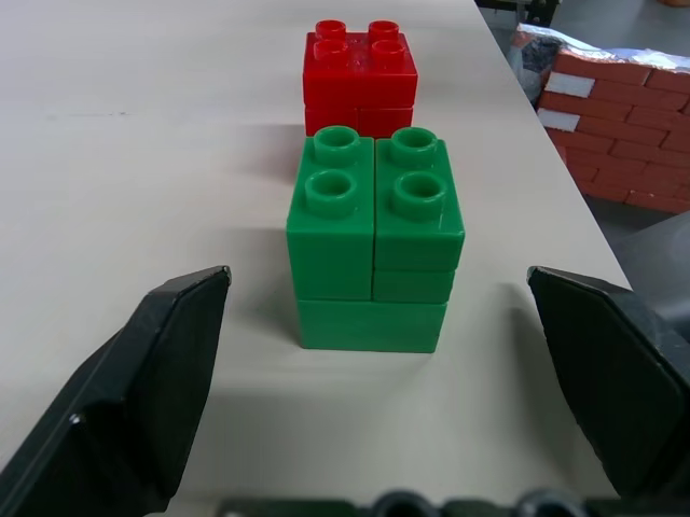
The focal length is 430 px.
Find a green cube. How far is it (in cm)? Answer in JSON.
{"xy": [331, 209], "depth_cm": 7.6}
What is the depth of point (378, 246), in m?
0.076
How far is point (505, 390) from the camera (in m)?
0.091
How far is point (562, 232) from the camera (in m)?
0.127
